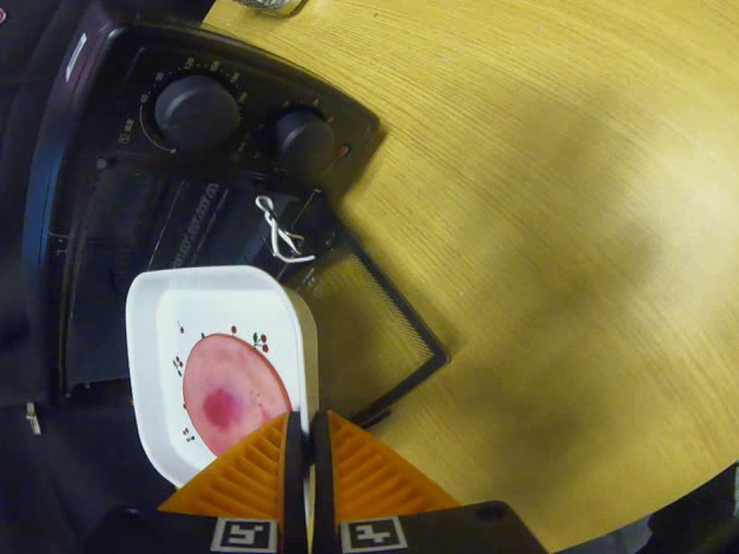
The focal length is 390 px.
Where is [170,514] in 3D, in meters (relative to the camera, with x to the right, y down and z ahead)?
(-0.041, 0.062, 0.062)

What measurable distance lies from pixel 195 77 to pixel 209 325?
0.480 ft

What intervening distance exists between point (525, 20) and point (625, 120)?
102mm

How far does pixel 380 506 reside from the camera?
0.083 meters

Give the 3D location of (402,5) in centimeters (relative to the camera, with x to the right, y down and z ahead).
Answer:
(3.7, -24.4, 23.3)

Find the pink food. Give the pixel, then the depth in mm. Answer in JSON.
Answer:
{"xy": [233, 395], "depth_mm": 182}

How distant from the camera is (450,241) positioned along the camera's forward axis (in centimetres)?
23.6

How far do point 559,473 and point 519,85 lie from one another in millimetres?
275

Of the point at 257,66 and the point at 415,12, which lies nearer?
the point at 257,66

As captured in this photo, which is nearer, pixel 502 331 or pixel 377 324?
pixel 502 331

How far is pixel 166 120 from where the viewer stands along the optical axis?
12.7cm

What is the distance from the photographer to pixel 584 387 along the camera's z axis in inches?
7.47

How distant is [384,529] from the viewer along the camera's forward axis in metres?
0.065

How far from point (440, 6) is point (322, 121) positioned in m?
0.165

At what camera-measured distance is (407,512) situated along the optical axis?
8.0cm

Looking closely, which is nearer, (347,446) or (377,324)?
(347,446)

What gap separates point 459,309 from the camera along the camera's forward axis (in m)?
0.236

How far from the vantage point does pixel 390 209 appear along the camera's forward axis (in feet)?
0.847
